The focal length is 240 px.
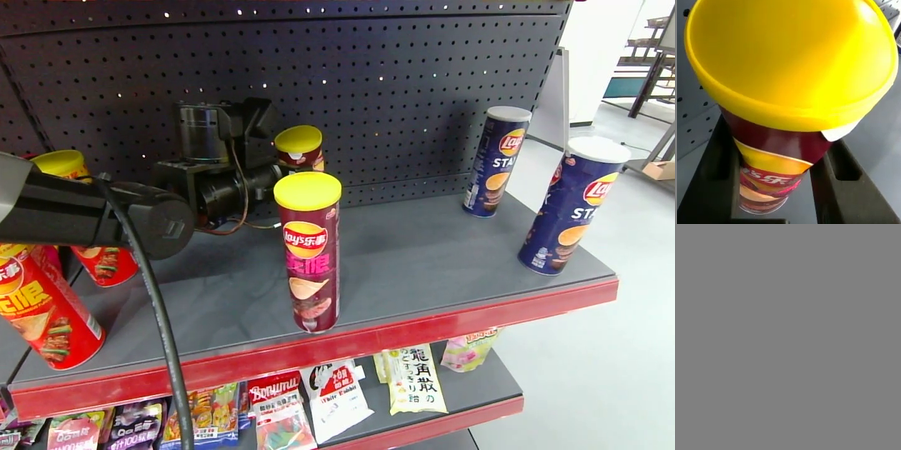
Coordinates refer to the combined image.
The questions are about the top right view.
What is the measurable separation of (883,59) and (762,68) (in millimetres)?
33

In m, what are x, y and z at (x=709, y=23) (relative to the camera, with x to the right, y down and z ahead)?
(-0.021, -0.023, 0.060)

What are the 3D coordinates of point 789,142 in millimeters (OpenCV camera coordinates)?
(0, 8, 63)

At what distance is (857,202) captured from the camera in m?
0.071

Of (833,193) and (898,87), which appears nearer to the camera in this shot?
(833,193)

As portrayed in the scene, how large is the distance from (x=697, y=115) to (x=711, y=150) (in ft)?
0.550

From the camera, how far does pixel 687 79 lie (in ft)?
0.643

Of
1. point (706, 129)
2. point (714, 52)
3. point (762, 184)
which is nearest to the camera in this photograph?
point (714, 52)

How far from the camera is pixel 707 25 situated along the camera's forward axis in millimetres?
60

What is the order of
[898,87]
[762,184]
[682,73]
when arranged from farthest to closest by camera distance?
[898,87] > [682,73] > [762,184]

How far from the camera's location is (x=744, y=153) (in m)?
0.079

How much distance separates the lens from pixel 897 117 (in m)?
0.337

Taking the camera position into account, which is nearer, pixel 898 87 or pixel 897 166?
pixel 897 166

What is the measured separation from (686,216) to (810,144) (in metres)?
0.039

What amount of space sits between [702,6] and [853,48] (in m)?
0.042

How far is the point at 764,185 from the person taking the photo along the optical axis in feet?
0.323

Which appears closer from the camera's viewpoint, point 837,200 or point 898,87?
point 837,200

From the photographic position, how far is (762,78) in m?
0.054

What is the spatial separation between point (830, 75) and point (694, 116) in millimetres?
204

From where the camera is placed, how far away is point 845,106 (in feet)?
0.183

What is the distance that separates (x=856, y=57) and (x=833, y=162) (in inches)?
1.60

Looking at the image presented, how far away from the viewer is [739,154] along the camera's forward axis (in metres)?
0.085

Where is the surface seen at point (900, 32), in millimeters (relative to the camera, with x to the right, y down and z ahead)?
(166, -121, 390)
